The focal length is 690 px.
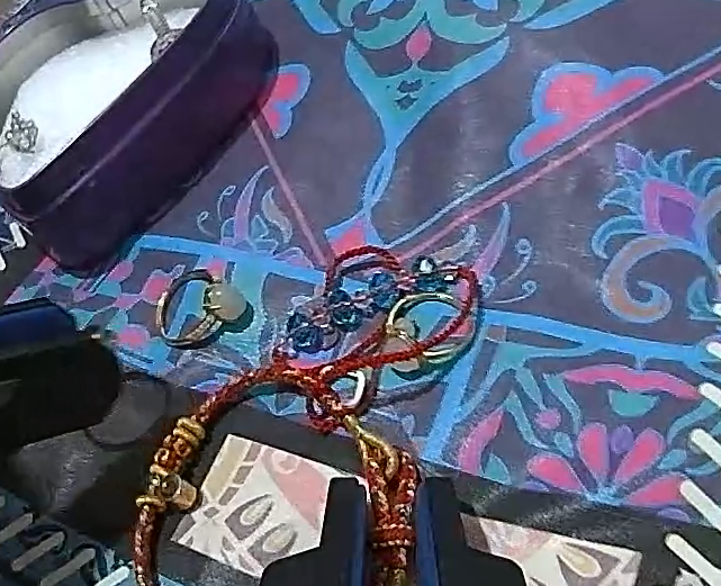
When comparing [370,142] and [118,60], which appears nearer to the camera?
[370,142]

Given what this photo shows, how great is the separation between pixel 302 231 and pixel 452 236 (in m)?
0.037

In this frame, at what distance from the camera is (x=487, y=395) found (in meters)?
0.133

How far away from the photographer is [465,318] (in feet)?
0.476

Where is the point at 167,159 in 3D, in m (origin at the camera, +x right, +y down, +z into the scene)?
(-0.052, -0.036, 0.180)

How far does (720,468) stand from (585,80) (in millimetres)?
97

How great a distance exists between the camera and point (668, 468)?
11.4cm

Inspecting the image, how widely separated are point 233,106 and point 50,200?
58mm

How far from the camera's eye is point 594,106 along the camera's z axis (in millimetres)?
156

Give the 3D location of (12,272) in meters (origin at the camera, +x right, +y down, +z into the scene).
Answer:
(-0.104, -0.007, 0.189)

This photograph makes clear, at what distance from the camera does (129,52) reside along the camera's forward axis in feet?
0.642

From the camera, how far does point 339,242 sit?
0.164m

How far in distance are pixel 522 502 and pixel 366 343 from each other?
0.048 meters

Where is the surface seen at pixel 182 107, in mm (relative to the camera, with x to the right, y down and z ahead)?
(-47, -50, 177)

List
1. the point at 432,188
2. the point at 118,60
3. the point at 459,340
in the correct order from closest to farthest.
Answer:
the point at 459,340, the point at 432,188, the point at 118,60

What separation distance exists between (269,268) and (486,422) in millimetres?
65

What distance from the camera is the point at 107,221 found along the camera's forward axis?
17.6 cm

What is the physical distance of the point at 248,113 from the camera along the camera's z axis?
19.8cm

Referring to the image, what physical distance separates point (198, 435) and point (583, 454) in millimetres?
78

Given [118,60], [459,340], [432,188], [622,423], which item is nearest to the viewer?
[622,423]

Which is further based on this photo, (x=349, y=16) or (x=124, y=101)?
(x=349, y=16)

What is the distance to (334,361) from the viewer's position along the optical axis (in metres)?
0.147

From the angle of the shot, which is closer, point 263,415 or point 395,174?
point 263,415
